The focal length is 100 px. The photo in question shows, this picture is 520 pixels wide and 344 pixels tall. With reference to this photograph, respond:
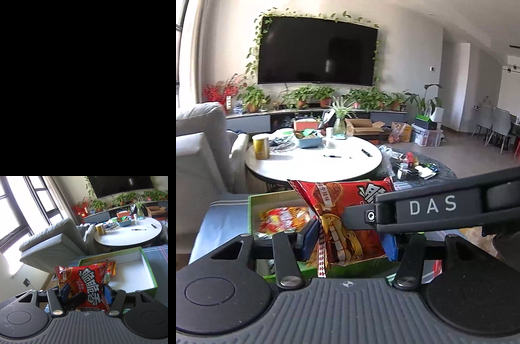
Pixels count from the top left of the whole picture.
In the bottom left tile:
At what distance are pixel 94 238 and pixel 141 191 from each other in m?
2.084

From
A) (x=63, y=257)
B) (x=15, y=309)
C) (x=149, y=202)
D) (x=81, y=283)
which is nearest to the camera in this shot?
(x=15, y=309)

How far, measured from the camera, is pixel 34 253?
642 millimetres

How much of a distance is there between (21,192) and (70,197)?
52.39 inches

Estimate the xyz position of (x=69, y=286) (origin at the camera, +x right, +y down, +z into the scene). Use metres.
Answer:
(-0.019, 0.035, 0.123)

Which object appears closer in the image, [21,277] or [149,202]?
[21,277]

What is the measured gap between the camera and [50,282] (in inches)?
54.56

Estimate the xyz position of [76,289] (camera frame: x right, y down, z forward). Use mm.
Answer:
(-11, 41, 130)

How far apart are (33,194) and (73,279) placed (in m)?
2.094

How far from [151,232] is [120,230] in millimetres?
323

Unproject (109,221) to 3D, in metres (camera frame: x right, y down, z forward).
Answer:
(0.314, -0.472, 1.090)

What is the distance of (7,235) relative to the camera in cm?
92.0

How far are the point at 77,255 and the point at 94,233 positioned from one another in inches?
18.15

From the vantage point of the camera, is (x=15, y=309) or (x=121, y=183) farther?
(x=121, y=183)

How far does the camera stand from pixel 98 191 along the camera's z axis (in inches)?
74.51

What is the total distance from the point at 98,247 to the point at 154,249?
672mm

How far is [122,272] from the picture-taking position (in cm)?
35.8

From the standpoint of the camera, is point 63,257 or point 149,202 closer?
point 63,257

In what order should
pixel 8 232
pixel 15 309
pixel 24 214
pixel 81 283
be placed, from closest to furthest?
pixel 15 309 < pixel 81 283 < pixel 8 232 < pixel 24 214

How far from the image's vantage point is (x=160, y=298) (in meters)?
0.203

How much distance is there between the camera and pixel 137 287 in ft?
0.909

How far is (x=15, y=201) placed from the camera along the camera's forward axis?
988 mm

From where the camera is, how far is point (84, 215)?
2239mm
